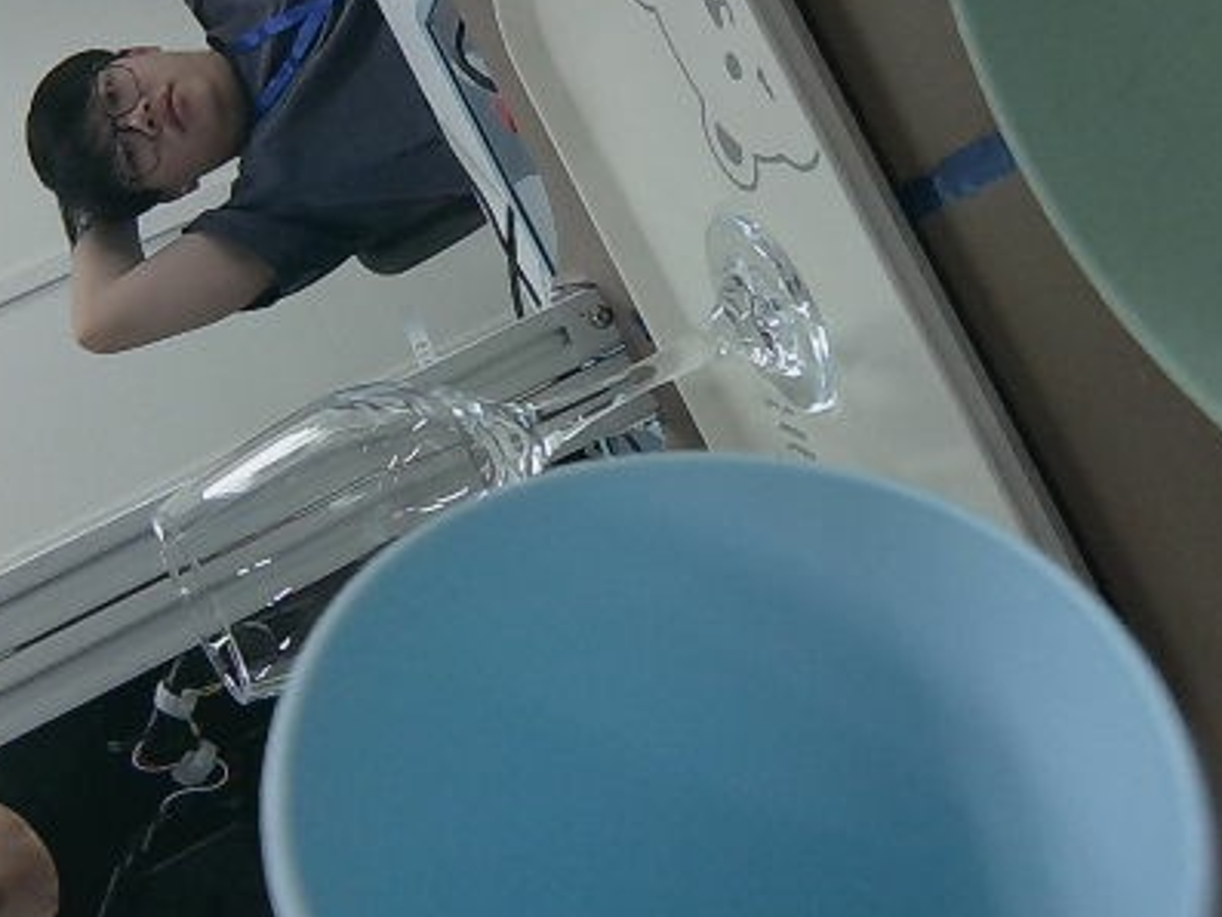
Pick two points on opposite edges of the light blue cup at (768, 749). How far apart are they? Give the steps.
Physical size ≈ 9.5 cm
Edge pixels: (272, 749), (1189, 749)
Size in pixels = 1189 − 272 = 917 px
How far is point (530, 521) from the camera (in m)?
0.179
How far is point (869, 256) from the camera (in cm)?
37.5
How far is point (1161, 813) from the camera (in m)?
0.142
